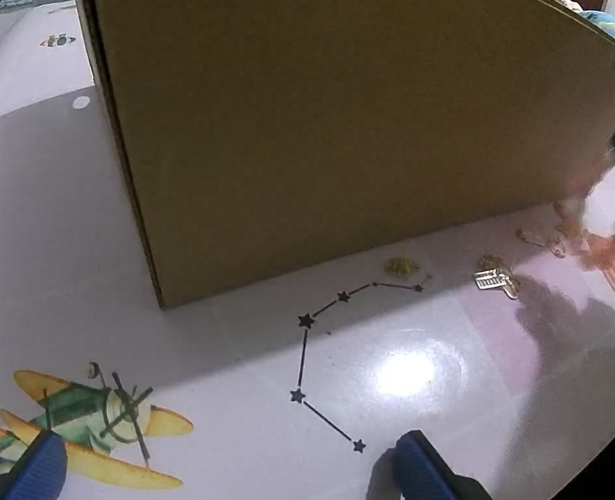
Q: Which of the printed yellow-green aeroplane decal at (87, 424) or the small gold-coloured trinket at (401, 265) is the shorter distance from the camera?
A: the printed yellow-green aeroplane decal
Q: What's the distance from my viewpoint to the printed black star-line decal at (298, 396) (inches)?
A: 4.5 inches
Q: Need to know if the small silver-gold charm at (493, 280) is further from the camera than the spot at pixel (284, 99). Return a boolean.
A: true
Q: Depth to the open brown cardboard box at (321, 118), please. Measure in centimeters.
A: 9.7 centimeters
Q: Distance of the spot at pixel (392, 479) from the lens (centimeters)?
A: 10.2 centimeters
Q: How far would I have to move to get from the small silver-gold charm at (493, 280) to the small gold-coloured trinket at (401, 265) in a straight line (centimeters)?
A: 4.5 centimeters
